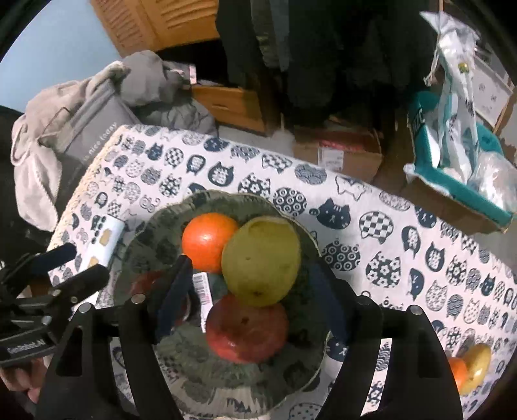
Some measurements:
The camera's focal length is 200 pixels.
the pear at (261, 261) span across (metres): 0.060
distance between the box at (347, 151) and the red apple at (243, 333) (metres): 0.514
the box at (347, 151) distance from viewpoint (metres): 0.486
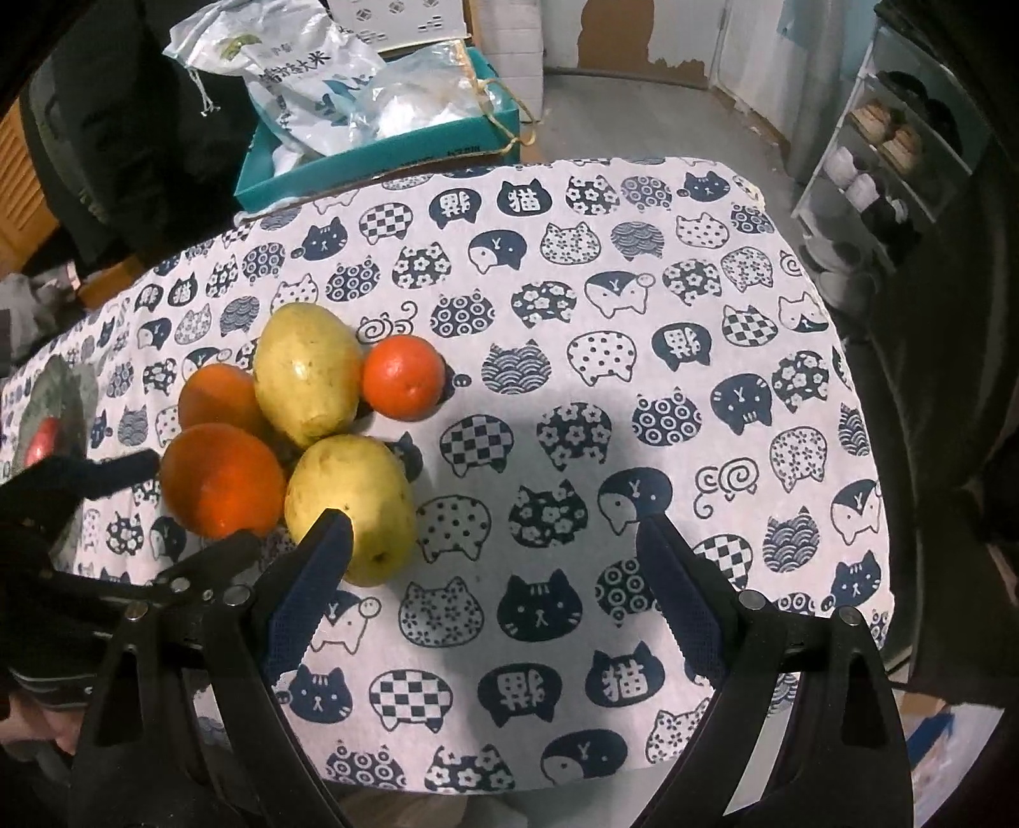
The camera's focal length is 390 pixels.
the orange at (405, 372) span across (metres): 0.043
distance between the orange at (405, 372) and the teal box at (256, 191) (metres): 0.363
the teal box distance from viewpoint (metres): 0.344
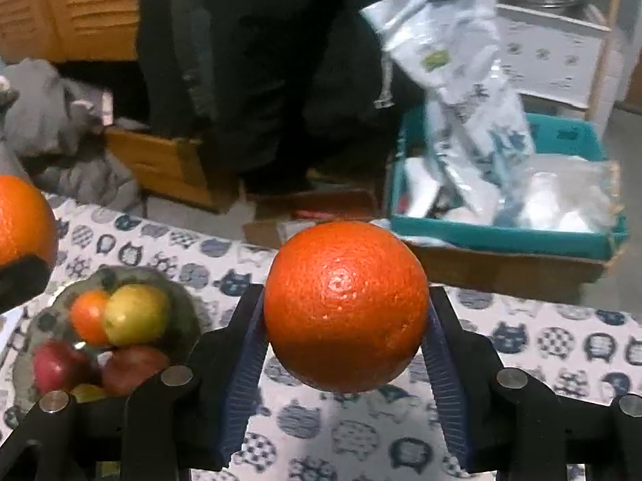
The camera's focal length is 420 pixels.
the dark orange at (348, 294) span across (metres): 0.041
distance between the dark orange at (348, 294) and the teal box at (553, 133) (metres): 0.717
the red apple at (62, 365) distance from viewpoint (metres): 0.323
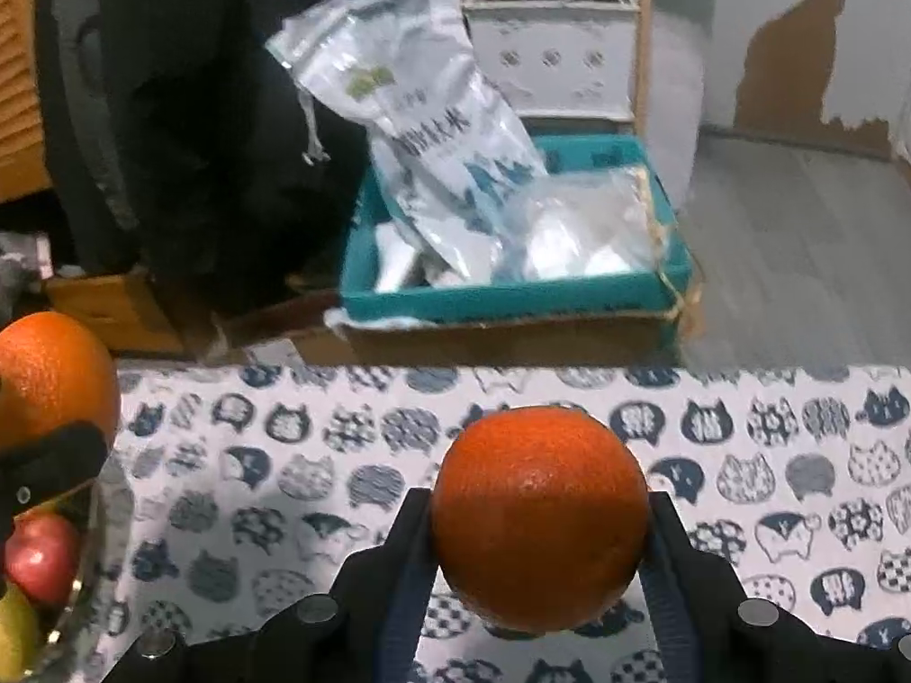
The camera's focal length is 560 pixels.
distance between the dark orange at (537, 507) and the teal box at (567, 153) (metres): 0.668
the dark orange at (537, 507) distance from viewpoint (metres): 0.094
